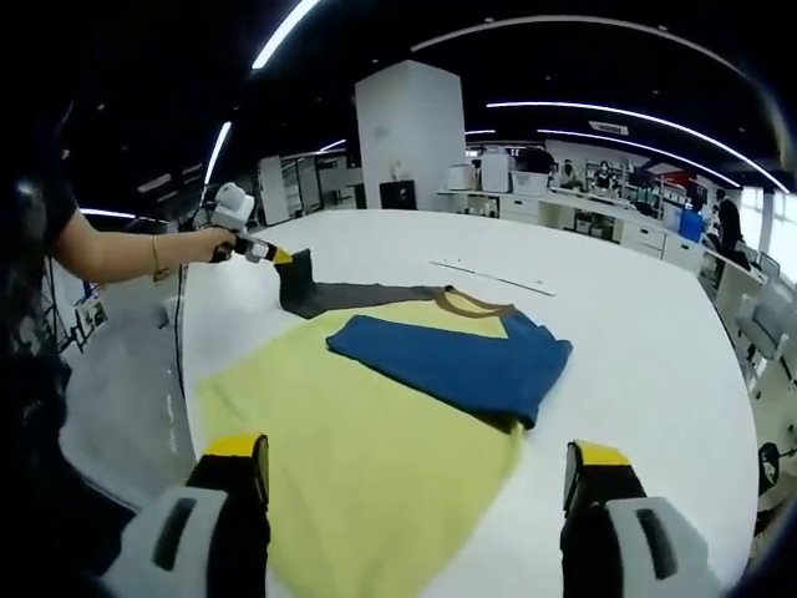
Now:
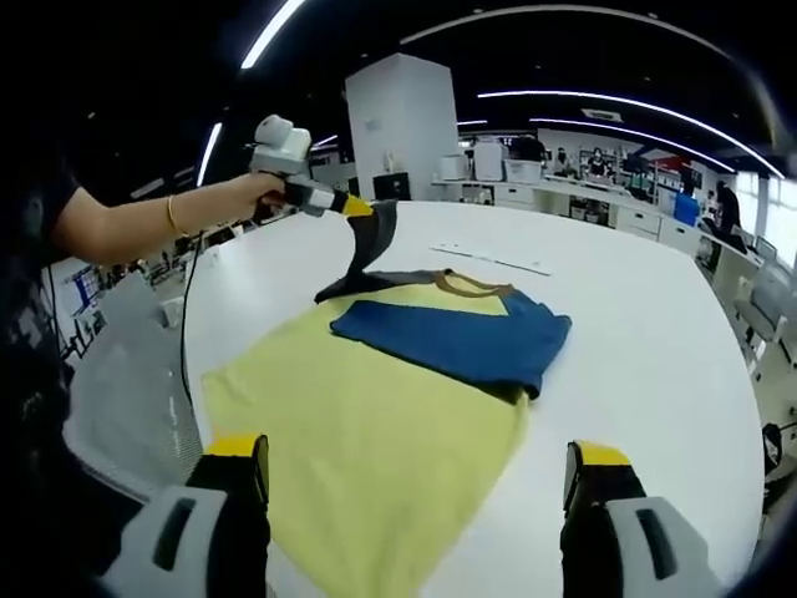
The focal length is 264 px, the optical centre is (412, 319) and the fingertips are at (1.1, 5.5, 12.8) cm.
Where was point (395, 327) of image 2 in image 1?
[392, 347]
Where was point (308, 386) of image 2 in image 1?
[301, 404]
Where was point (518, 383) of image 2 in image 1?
[513, 412]
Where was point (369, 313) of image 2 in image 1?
[366, 330]
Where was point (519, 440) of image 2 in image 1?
[513, 470]
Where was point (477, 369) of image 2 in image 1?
[473, 395]
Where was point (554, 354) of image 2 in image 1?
[552, 382]
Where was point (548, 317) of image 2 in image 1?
[549, 341]
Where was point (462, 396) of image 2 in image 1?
[456, 423]
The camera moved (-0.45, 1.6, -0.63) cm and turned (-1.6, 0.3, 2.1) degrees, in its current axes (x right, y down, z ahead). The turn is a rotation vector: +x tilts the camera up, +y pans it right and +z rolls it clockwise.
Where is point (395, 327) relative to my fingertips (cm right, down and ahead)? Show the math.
Match in image 1: (392, 347)
Lens distortion: small
Corrected for the turn = (392, 347) rotated by (1.6, -0.3, -2.1) degrees = (392, 340)
Shift in y = 340 - 327 = 13 px
Pixels from centre = 340 - 319 = 21 px
Depth = (focal length * move down - pixels from centre * move ahead) / shift = (264 * 1.6 - 21 * (-0.63)) / 13 = (422.4 - (-13.23)) / 13 = 435.63 / 13 = 33.5 cm
Right of the camera = (x - centre x) * depth / focal length = (395 - 412) * 33.5 / 264 = -2.2 cm
Down from the camera = (y - centre y) * depth / focal length = (327 - 319) * 33.5 / 264 = 1.0 cm
Offset = (right, down, depth) - fingertips = (-2.2, 1.0, 33.5) - (1.1, 5.5, 12.8) = (-3.3, -4.5, 20.7) cm
Is that point where the fingertips would close? no
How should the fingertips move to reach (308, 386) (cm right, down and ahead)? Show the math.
Match in image 1: (301, 404)
Lens distortion: too large to triangulate
Depth by eye: about 27.3 cm
Right of the camera: about -11.7 cm
Down from the camera: about 7.6 cm
Offset = (right, down, depth) - fingertips = (-11.7, 7.6, 27.3) - (1.1, 5.5, 12.8) = (-12.8, 2.1, 14.5) cm
Is that point where the fingertips would close? no
